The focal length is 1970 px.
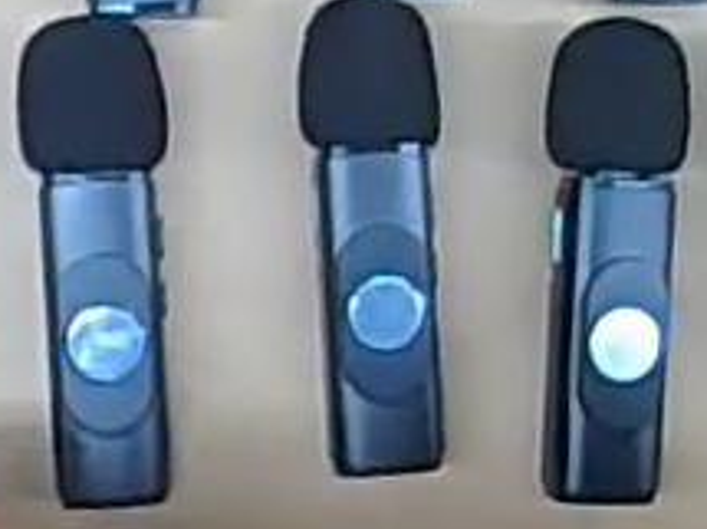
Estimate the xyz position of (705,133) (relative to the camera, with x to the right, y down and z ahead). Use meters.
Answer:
(0.051, -0.019, 0.285)

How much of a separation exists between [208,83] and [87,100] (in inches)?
0.85

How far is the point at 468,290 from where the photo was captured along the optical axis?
28.2 centimetres

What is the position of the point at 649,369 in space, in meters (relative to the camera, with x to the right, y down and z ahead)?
(0.040, 0.014, 0.268)

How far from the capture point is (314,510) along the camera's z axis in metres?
0.28

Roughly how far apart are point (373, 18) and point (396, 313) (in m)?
0.04

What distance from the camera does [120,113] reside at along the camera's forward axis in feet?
0.87

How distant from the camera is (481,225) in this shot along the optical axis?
28.2 centimetres

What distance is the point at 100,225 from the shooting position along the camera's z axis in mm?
263

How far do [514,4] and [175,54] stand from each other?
0.05 metres

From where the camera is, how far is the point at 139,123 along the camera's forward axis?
0.869 feet

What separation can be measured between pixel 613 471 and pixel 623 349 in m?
0.02

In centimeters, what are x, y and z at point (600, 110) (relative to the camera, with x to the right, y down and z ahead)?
(3.4, -2.1, 27.1)

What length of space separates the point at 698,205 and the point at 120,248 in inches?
3.29

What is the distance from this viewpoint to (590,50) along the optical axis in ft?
0.89

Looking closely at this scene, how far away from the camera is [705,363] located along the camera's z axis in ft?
0.92

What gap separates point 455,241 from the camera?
282 millimetres
